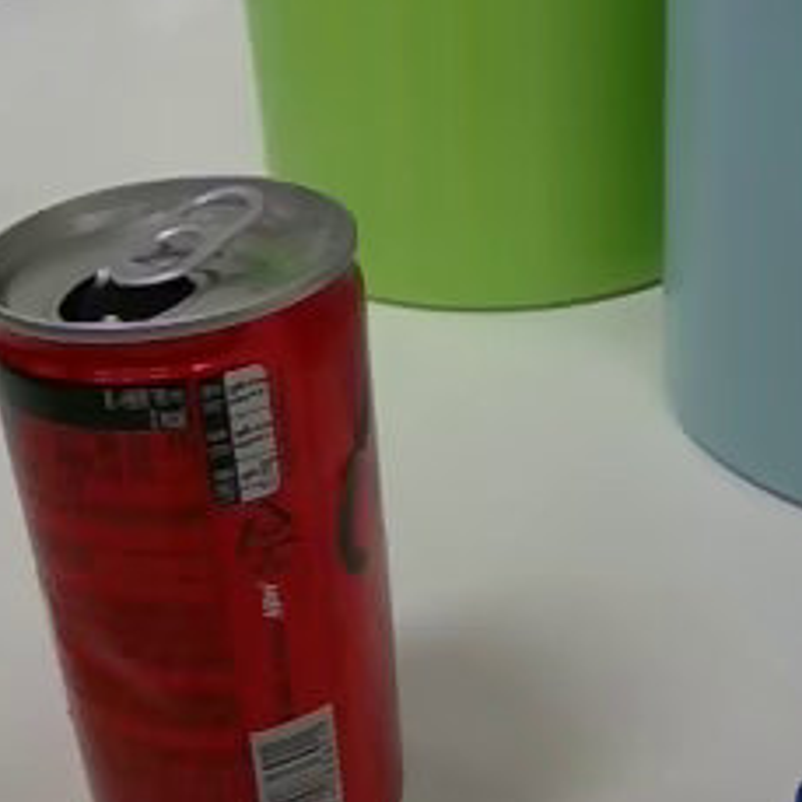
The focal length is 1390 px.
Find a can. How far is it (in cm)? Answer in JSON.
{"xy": [197, 544], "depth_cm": 17.7}
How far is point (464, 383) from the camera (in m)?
0.363
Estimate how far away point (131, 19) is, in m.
0.786
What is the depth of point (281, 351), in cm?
16.9
